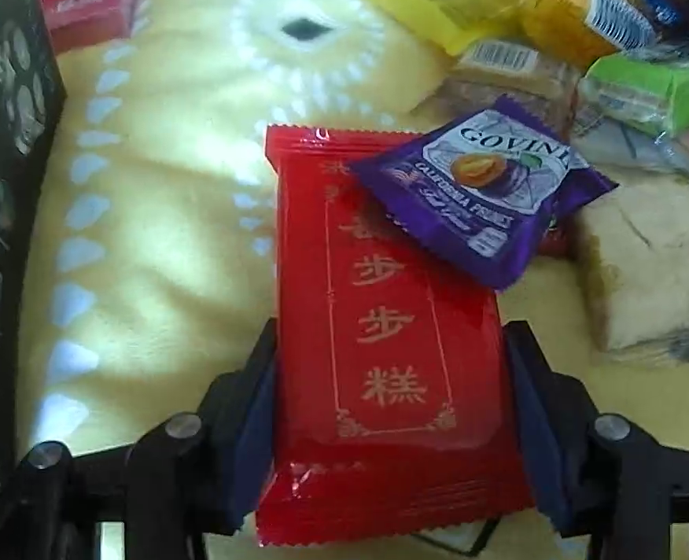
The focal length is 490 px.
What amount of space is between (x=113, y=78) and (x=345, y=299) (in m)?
0.150

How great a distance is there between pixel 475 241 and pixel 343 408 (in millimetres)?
49

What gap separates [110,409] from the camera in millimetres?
113

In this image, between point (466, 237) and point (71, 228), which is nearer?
point (466, 237)

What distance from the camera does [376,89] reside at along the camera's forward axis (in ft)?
0.580

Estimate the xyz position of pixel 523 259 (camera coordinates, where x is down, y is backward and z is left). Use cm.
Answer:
(-0.4, -11.0, -4.2)

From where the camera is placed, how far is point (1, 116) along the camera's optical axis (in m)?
0.121

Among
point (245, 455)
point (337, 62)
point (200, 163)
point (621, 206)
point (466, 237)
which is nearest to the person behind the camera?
point (245, 455)

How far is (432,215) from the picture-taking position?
0.114 meters

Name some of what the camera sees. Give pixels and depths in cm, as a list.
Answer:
- purple prune packet (477, 190): 11.8 cm
- yellow bedspread (210, 159): 15.7 cm
- flat red snack packet (391, 316): 10.9 cm

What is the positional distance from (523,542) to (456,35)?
0.180 meters

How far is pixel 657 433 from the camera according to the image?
0.345 ft

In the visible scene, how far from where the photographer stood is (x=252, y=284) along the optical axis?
0.437 ft

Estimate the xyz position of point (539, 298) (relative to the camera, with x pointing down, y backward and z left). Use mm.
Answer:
(6, -131, -55)

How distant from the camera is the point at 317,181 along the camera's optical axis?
0.419ft

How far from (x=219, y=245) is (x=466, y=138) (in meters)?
0.078

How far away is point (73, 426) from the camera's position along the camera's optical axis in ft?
0.360

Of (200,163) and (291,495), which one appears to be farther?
(200,163)
